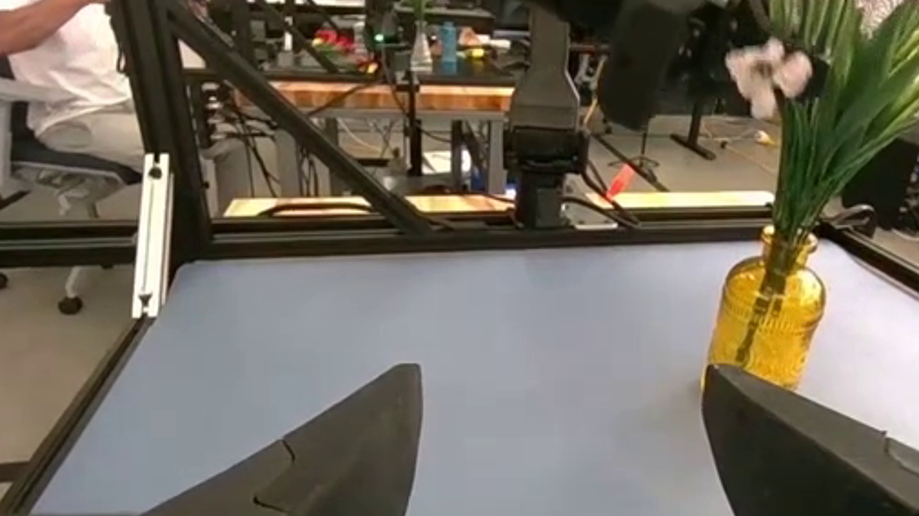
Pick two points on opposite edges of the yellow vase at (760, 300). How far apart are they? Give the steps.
Physical size ≈ 6.4 cm
Opposite edges: (724, 288), (820, 320)
Apparent size = √((820 − 724)² + (320 − 288)²) = 101 px
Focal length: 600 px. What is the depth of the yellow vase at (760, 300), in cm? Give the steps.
Depth = focal length × physical size ÷ apparent size = 600 × 6.4 ÷ 101 = 38.0 cm
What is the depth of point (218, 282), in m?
0.561
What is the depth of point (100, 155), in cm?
201.2
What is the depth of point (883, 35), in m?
0.284
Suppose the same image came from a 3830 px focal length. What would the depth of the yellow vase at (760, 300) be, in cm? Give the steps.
Depth = focal length × physical size ÷ apparent size = 3830 × 6.4 ÷ 101 = 242.7 cm
